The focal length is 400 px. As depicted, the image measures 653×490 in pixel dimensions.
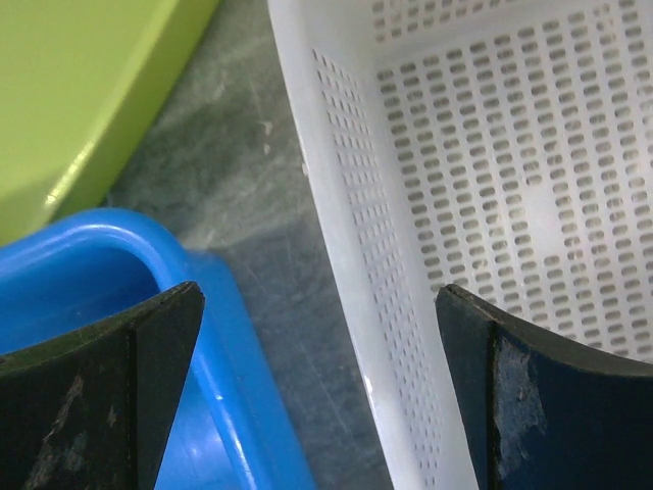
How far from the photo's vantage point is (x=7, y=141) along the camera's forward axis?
31.1 centimetres

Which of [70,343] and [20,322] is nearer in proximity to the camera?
[70,343]

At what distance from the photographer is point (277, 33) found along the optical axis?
181mm

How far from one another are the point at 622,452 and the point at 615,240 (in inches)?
10.01

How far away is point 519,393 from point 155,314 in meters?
0.093

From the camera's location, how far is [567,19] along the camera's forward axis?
25.7cm

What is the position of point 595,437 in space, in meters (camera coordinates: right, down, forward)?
(0.042, 0.032, 0.065)

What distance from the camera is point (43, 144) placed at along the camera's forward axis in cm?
30.9

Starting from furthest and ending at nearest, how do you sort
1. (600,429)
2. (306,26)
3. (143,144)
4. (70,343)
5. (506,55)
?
(143,144), (506,55), (306,26), (70,343), (600,429)

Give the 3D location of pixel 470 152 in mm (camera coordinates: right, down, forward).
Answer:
(93, -61, 274)

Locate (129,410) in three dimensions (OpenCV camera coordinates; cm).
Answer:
(-4.9, 4.0, 9.4)

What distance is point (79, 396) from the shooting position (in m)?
0.075

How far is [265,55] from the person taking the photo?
28.5 cm

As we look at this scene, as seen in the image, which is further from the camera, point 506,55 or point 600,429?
point 506,55

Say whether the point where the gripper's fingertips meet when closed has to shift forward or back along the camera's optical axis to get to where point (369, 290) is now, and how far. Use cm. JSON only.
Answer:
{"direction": "forward", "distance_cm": 4.6}

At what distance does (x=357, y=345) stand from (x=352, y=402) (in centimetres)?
13.3

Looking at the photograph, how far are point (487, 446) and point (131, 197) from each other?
0.971 ft

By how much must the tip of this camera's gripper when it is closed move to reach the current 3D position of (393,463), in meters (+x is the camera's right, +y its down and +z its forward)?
(0.033, 0.096, 0.052)

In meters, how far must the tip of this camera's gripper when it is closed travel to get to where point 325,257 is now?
0.147

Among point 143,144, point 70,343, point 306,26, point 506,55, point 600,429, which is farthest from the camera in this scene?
point 143,144

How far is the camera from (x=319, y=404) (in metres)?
0.310

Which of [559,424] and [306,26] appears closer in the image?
[559,424]

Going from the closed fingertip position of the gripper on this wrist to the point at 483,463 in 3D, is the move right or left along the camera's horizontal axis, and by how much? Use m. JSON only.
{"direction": "right", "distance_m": 0.044}

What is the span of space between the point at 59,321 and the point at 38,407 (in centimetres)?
31.2

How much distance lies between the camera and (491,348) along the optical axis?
103 millimetres

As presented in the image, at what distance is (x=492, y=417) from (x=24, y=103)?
0.377m

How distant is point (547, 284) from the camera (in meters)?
0.277
